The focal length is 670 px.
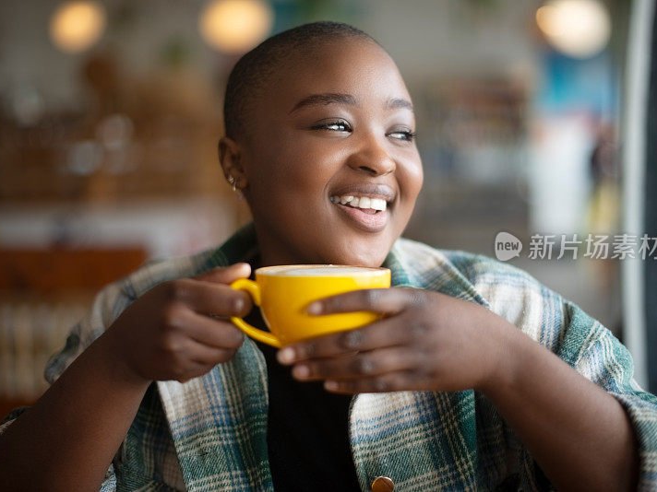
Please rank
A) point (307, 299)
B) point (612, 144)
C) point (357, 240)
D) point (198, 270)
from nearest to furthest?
point (307, 299), point (357, 240), point (198, 270), point (612, 144)

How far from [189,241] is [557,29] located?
2.30 m

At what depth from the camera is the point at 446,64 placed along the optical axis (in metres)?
5.26

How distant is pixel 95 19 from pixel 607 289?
12.8 feet

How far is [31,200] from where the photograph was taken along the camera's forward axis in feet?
11.6

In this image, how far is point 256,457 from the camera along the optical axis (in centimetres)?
98

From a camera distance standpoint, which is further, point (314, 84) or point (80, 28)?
point (80, 28)

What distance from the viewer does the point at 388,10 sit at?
17.1 ft

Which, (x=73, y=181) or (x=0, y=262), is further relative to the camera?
(x=73, y=181)

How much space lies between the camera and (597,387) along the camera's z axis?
80cm

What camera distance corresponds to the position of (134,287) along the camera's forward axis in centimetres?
118

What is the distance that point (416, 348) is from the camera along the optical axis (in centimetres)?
67

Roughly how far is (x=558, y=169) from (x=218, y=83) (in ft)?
8.97

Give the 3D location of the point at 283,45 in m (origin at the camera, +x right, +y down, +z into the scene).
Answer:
(-0.07, -0.32, 1.05)

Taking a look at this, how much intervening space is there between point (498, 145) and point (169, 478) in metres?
4.61

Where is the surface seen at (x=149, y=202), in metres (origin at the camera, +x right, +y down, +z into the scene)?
(-0.96, -0.24, 3.59)

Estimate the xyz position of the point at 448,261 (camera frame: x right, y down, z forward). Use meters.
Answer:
(0.20, 0.03, 1.12)

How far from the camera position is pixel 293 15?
5141mm

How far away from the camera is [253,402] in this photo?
1.01m

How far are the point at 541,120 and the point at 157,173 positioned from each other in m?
3.12

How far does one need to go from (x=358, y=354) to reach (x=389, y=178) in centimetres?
39

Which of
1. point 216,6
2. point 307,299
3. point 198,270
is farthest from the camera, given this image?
point 216,6

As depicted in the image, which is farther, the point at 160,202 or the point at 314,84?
the point at 160,202
